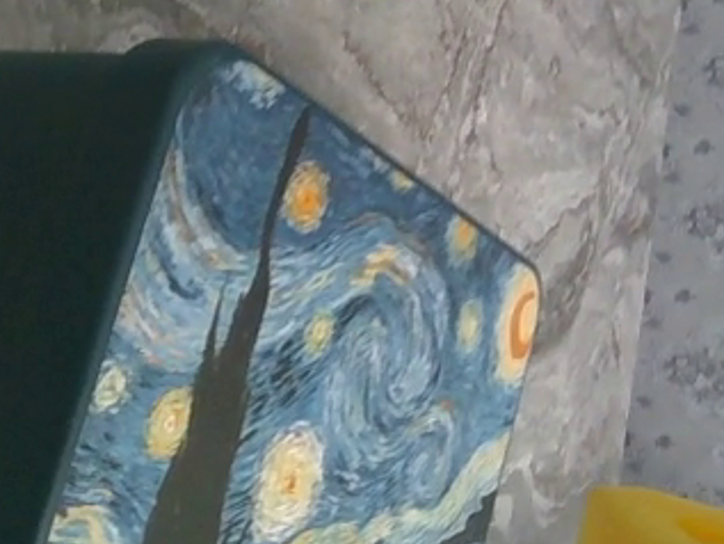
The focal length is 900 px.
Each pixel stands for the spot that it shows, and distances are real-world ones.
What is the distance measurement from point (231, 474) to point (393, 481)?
63 mm

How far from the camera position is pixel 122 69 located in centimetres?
13.6

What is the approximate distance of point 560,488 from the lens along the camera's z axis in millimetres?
586

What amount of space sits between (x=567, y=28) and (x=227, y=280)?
0.375 metres

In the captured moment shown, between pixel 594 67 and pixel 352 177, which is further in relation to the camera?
pixel 594 67

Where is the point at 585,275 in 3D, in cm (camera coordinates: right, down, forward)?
(13.2, 0.1, 56.4)

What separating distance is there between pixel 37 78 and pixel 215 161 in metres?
0.036

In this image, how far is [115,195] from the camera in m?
0.128

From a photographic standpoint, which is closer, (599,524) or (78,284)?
(599,524)

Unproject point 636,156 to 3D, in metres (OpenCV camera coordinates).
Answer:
(0.179, -0.077, 0.617)

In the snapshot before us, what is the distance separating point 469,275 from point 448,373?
0.97 inches

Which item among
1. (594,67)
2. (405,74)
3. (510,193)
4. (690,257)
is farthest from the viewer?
(690,257)

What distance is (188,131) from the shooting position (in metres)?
0.132

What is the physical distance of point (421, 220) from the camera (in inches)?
7.94

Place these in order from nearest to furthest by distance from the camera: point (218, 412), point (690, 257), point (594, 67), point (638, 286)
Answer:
1. point (218, 412)
2. point (594, 67)
3. point (638, 286)
4. point (690, 257)

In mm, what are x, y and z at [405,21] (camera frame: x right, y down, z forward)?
(16, -93, 333)

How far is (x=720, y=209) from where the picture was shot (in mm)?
725

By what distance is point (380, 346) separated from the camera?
0.195 m

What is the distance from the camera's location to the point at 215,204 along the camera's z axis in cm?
14.0

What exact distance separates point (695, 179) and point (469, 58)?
1.340 feet

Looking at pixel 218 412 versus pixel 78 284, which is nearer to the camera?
pixel 78 284

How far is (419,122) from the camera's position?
13.93 inches

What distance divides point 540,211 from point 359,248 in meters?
0.314
